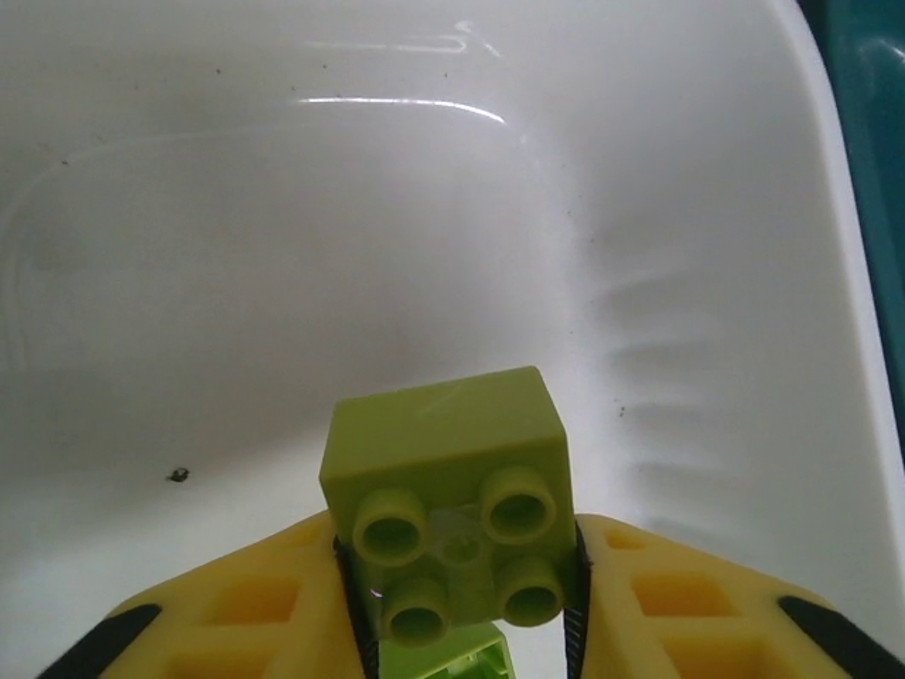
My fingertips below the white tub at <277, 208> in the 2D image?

yes

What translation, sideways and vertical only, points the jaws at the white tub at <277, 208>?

40 millimetres to the left, then 46 millimetres up

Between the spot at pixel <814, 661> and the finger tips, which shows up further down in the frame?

the spot at pixel <814, 661>

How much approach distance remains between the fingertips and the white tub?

47 millimetres

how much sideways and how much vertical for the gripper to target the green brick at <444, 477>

3 millimetres to the left, then 22 millimetres up

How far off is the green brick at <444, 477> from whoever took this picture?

75 millimetres

